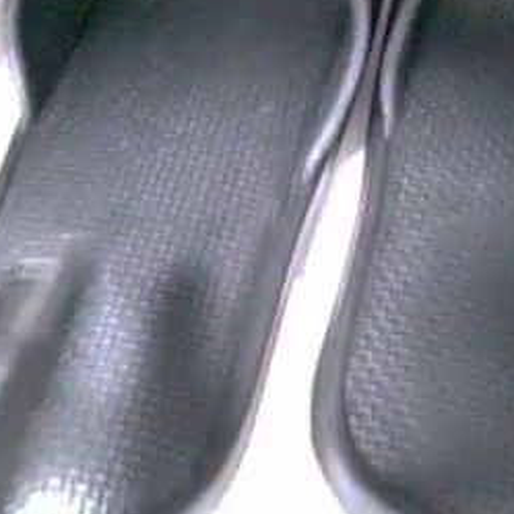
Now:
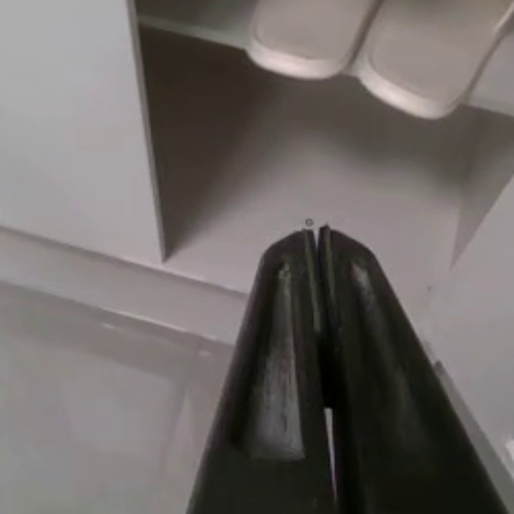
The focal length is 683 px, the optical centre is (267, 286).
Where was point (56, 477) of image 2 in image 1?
out of view
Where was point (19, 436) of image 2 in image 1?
out of view
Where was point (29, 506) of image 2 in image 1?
out of view
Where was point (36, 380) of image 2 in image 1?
out of view
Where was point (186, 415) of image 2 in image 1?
out of view
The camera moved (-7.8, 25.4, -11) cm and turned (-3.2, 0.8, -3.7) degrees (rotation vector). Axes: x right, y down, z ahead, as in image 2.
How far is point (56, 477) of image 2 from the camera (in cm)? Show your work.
Match in image 1: out of view, so can't triangulate
Estimated depth ≈ 73.9 cm
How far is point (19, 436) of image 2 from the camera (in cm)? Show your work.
Match in image 1: out of view, so can't triangulate
Estimated depth ≈ 75.5 cm
